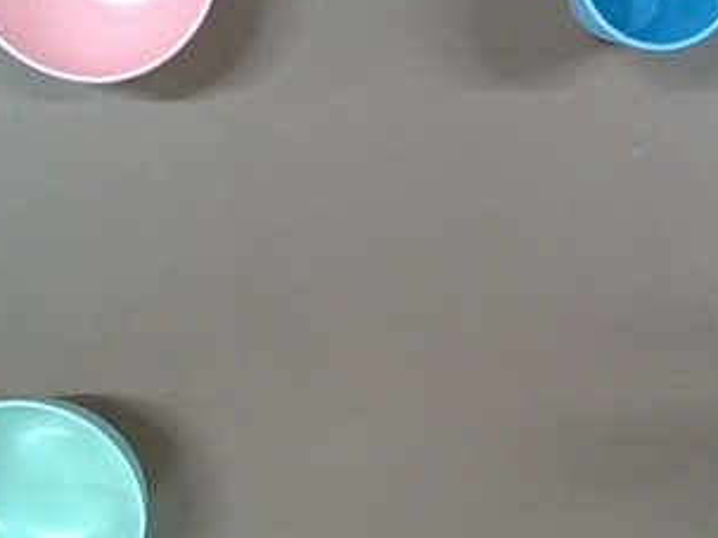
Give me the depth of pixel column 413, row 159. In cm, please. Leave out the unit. 54.3
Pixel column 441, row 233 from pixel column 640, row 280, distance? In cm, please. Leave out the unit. 12.5
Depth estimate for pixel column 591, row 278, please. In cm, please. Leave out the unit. 54.8
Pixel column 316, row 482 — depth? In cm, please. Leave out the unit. 58.0
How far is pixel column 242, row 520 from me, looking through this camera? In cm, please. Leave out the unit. 58.7
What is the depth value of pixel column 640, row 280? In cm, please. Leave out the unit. 54.6
